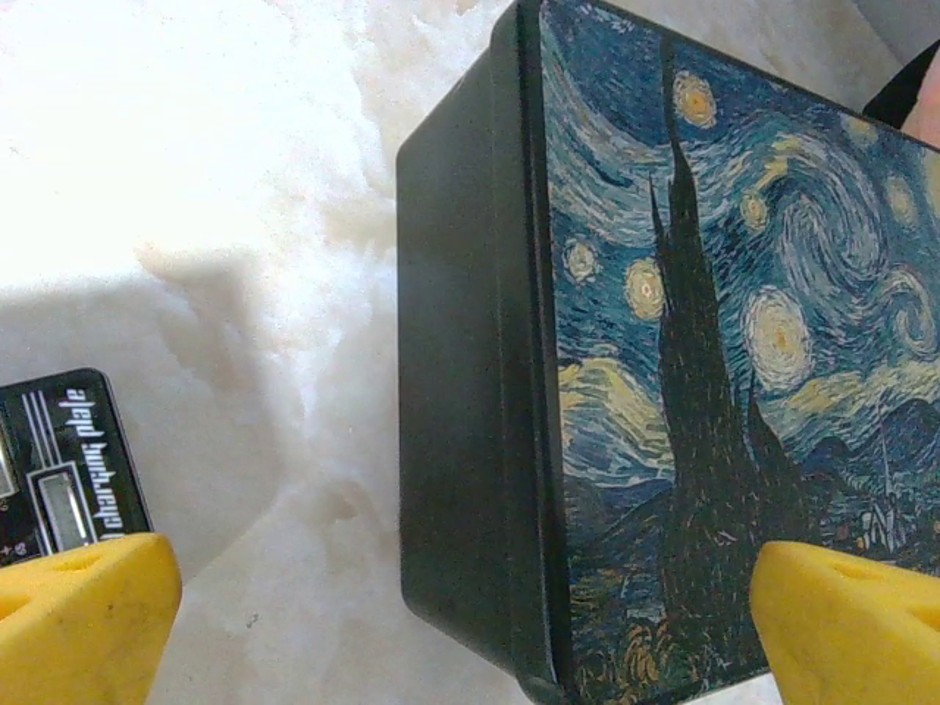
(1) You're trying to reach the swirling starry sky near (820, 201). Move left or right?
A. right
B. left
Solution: A
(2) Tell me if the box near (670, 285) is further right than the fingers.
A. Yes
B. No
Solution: A
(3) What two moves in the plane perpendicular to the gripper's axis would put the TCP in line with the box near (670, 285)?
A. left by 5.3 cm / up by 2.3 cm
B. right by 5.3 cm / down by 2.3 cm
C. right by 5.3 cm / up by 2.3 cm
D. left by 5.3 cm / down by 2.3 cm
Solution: C
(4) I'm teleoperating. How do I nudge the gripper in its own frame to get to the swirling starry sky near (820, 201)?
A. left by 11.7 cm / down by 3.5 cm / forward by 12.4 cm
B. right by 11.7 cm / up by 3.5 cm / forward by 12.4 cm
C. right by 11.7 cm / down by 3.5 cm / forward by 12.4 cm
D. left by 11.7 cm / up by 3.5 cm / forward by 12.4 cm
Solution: B
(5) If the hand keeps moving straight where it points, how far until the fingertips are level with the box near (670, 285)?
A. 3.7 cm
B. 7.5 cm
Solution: B
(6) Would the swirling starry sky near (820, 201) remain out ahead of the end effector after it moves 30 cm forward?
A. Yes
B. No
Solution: B
